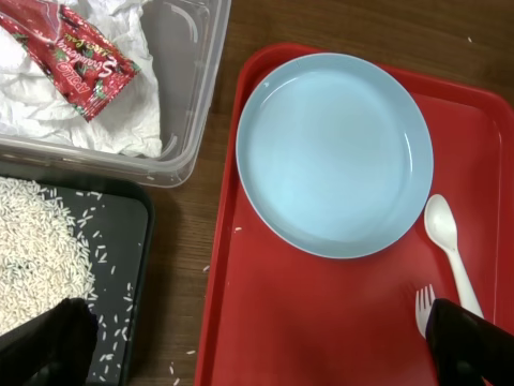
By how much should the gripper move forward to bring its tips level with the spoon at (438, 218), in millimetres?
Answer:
~215 millimetres
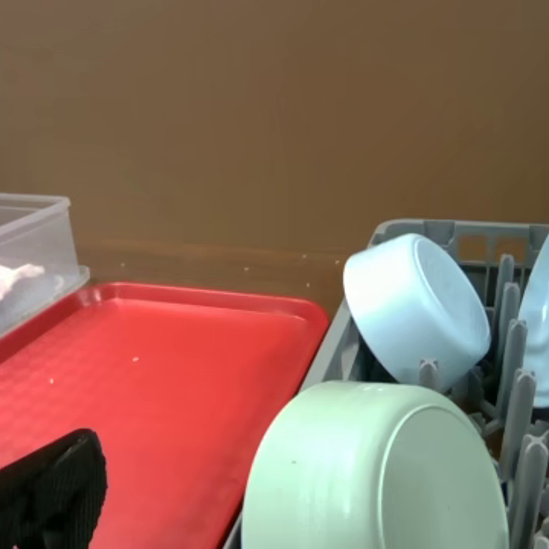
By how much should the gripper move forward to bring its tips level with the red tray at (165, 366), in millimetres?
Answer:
~290 millimetres
